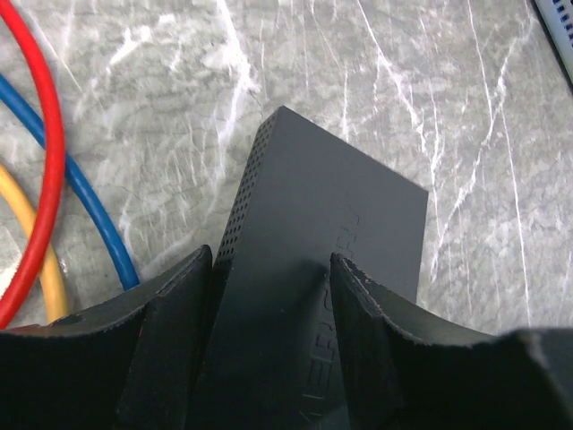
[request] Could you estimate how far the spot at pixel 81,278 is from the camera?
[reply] 13.0 cm
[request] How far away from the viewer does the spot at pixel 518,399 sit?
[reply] 3.6 cm
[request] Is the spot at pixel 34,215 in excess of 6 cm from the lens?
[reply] yes
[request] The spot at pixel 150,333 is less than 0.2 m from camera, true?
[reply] yes
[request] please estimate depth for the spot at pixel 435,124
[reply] 25.8 cm
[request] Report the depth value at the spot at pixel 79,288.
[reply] 12.9 cm
